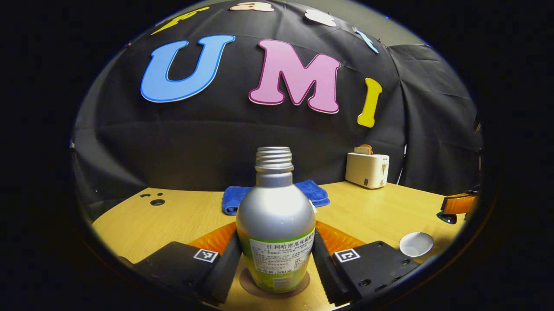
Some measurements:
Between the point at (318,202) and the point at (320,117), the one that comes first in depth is the point at (318,202).
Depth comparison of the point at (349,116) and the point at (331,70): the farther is the point at (349,116).
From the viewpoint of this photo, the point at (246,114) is 39.8cm away.
